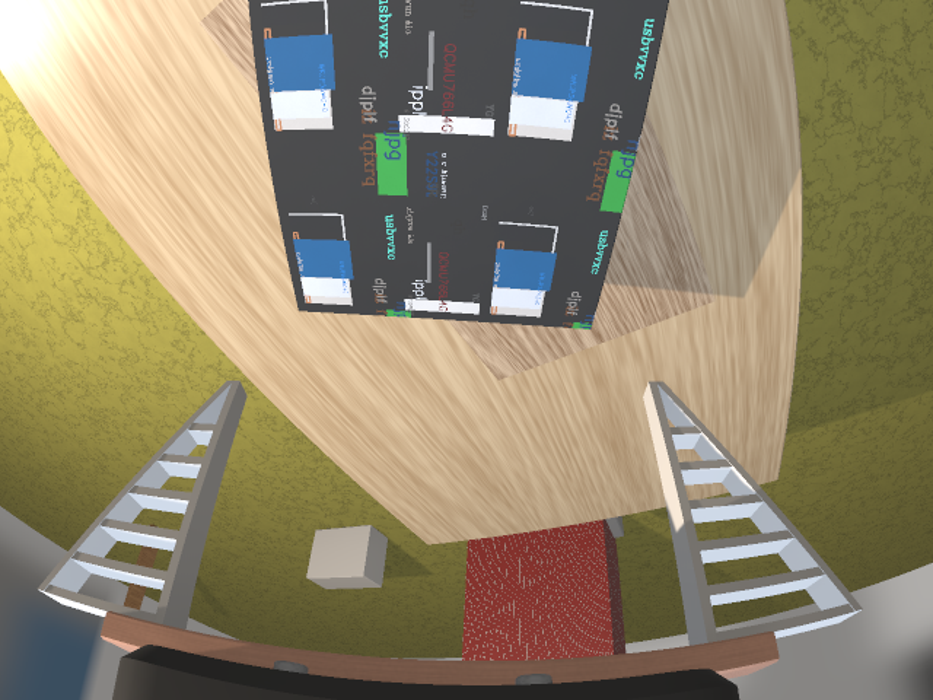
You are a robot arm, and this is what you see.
Q: how far is the box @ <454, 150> away from the gripper tips
A: approx. 174 millimeters
Q: How far ahead of the fingertips is point <373, 120>, measured along the gripper's pointing direction?
A: approx. 174 millimeters
Q: if the hand moves 80 millimeters straight ahead, does it still fall short of point <333, 194>
A: yes
Q: How far in front of the end effector tip, along its axis, is point <346, 376>?
A: approx. 253 millimeters
Q: left or right of the gripper, point <373, 120>?
A: left
